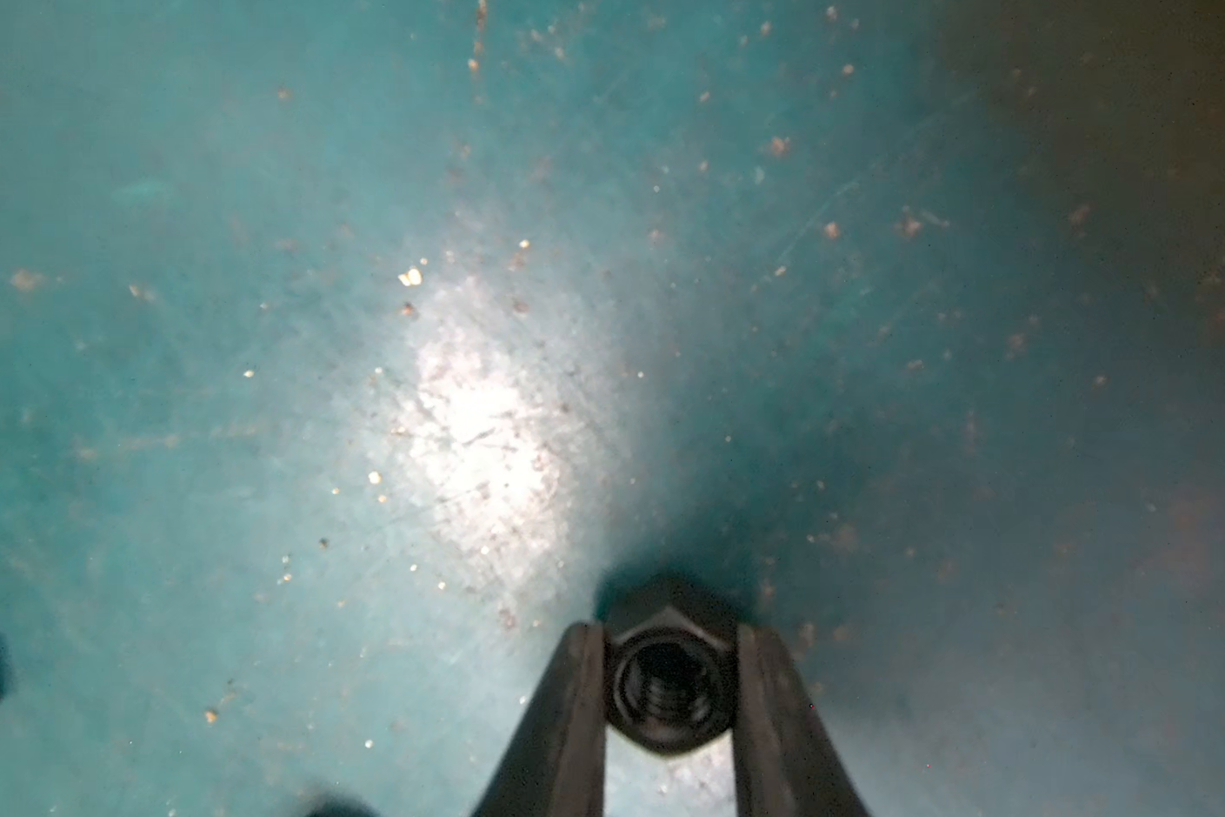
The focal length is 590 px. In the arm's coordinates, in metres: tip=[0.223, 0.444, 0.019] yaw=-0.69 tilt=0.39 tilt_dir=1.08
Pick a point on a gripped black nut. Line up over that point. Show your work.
Gripped black nut: pixel (669, 702)
Going straight down, the gripper lands at: (657, 664)
Gap right in the image ≈ 0.003 m
Gap up in the image ≈ -0.002 m
Image right, in the arm's axes = (cos(yaw), sin(yaw)) = (cos(-0.69), sin(-0.69)) = (0.771, -0.637)
Image up, in the arm's axes = (-sin(yaw), cos(yaw)) = (0.637, 0.771)
Move = gap right × image right + gap up × image up = 0.003 × (0.771, -0.637) + (-0.002) × (0.637, 0.771) = (0.001, -0.003) m
New position = tip + move = (0.223, 0.444) + (0.001, -0.003) = (0.224, 0.441) m
Length of the move = √(0.001² + (-0.003)²) = 0.003 m
Lined up already (within 0.02 m)? 0.003 < 0.02, so yes
